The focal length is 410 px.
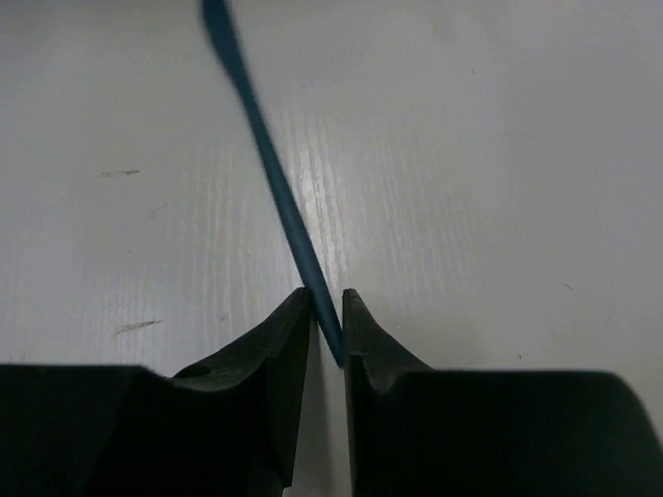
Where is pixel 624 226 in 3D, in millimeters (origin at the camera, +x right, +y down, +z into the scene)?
(105, -7, 149)

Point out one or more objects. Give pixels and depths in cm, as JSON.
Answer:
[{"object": "dark blue utensil", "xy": [267, 155], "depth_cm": 16.0}]

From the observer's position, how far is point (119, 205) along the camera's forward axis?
0.158 m

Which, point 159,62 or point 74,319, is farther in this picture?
point 159,62

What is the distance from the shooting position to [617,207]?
151 mm

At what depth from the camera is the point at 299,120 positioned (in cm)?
16.3

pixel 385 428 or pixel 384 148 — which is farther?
pixel 384 148

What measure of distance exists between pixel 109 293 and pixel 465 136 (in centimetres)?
14.9

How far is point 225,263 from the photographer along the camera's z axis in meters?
0.152

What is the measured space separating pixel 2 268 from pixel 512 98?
0.210 metres

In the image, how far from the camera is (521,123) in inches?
6.27

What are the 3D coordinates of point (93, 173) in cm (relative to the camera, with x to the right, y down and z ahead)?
(-9.9, -2.9, 16.2)

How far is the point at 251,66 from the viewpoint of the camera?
0.557 ft

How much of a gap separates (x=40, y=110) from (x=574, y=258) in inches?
8.72

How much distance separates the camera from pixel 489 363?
140 millimetres

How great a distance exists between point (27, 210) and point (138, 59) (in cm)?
7.7

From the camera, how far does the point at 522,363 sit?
0.458ft
